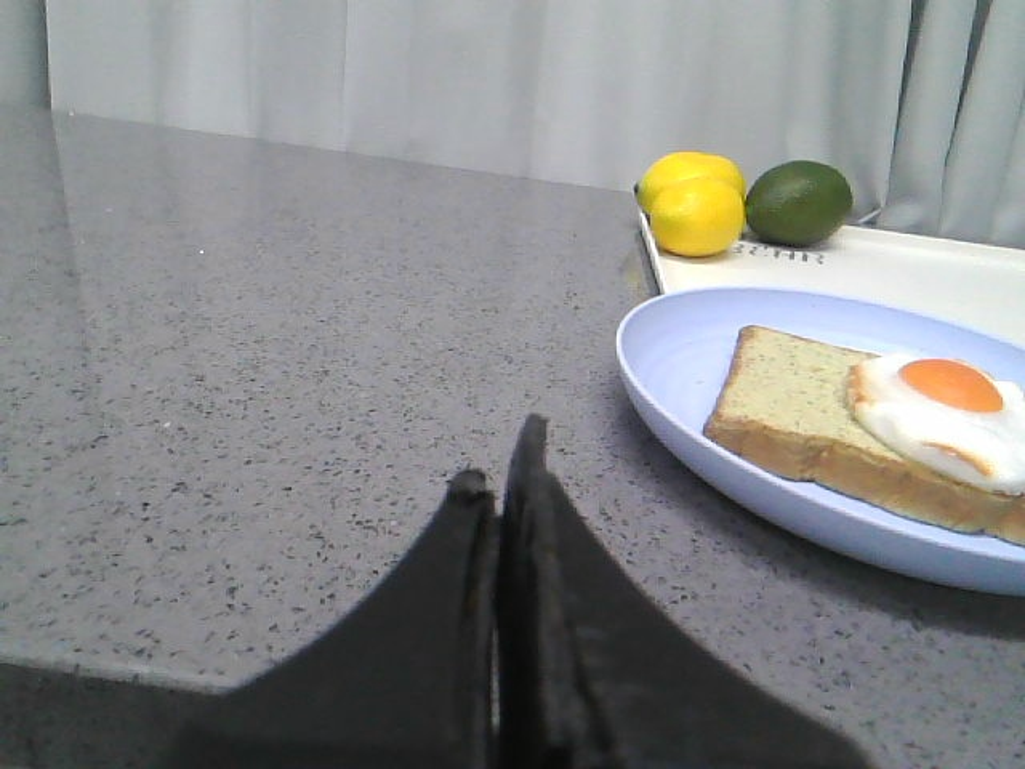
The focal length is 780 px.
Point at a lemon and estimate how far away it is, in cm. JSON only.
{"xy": [699, 212], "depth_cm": 54.3}
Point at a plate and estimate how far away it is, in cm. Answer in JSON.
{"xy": [678, 337], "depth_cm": 38.6}
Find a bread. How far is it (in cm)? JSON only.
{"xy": [780, 415], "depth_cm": 30.0}
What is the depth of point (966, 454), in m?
0.269
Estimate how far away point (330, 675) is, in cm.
6.4
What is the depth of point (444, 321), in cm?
41.3
